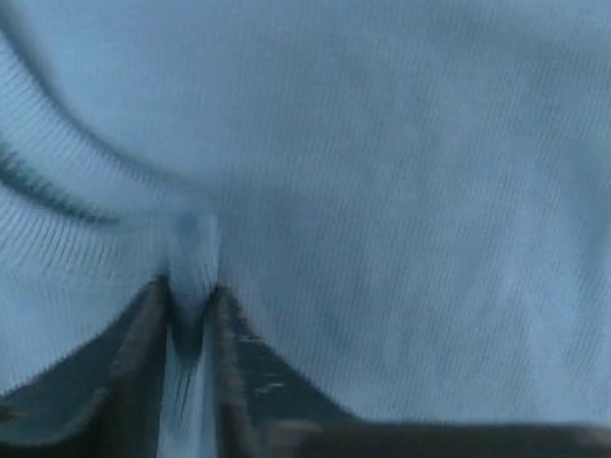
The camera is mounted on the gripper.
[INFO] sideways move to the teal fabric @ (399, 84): Right: 2.0 inches
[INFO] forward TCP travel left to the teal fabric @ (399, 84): 1.7 inches
